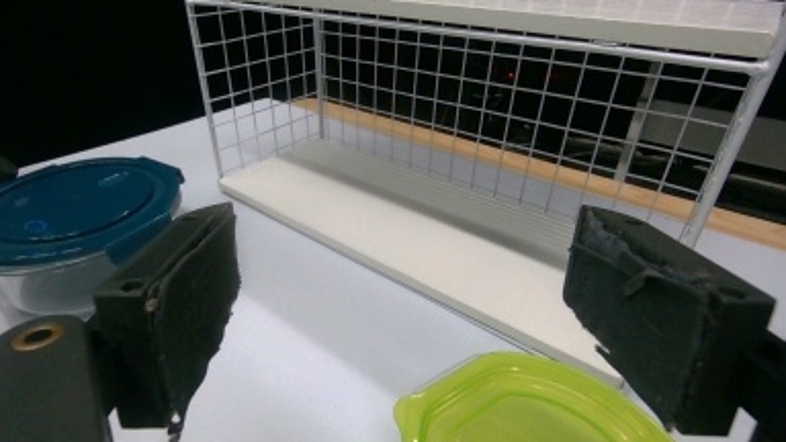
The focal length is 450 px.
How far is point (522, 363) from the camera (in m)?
0.202
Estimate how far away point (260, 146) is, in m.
0.573
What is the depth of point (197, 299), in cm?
7.7
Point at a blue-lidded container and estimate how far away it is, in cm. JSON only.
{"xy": [56, 228], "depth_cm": 29.8}
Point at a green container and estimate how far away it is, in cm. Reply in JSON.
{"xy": [527, 416], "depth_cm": 18.5}
